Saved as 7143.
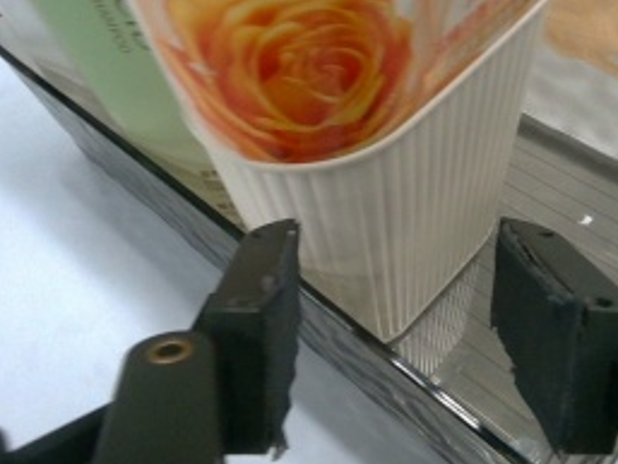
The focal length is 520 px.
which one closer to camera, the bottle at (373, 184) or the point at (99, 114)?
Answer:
The bottle at (373, 184).
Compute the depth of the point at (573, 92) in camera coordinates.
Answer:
Approximately 213 mm.
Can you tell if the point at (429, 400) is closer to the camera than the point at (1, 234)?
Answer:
Yes.
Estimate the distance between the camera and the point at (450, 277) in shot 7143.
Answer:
Approximately 200 mm.
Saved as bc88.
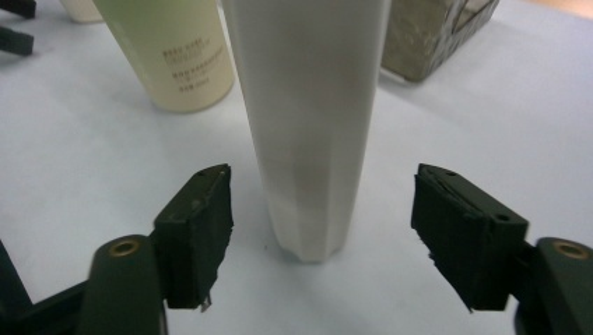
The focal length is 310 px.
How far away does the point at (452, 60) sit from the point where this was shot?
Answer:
Approximately 281 mm.
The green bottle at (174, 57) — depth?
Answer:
Approximately 216 mm.
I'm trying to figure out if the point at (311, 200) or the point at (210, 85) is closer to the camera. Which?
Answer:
The point at (311, 200).
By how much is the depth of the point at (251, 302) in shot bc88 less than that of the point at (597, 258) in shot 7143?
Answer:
28 mm.
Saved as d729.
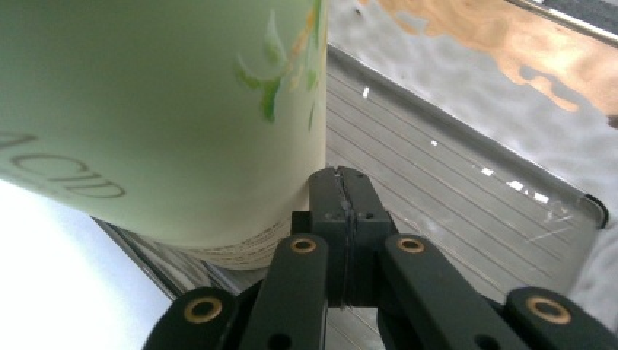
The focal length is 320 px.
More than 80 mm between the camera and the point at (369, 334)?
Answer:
Yes.
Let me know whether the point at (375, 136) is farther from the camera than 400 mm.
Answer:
No.
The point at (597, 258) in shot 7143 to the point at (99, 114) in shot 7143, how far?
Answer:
Approximately 192 mm.
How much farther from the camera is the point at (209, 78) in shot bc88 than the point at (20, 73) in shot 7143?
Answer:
43 mm.
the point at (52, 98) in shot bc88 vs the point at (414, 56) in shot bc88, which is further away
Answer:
The point at (52, 98) in shot bc88.
